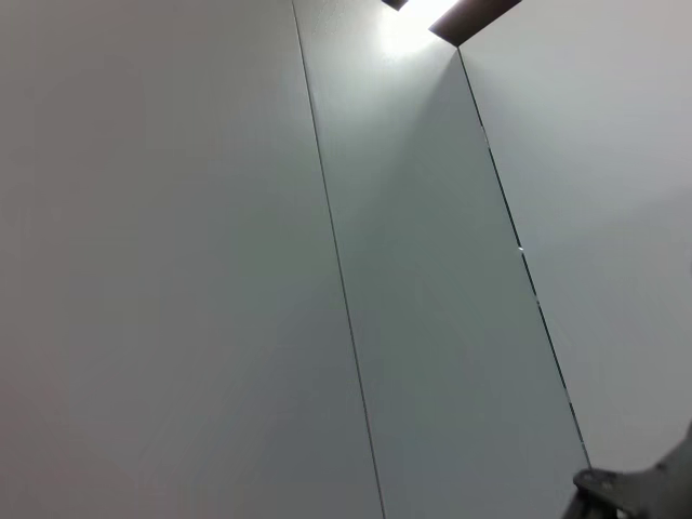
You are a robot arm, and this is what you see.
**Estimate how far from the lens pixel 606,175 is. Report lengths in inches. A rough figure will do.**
39 in

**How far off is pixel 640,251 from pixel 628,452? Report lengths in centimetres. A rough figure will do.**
27 cm

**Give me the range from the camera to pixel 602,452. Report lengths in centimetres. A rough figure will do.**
89 cm

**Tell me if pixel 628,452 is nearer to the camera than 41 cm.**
No

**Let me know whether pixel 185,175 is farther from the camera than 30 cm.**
Yes

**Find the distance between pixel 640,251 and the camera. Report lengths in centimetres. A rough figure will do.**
92 cm

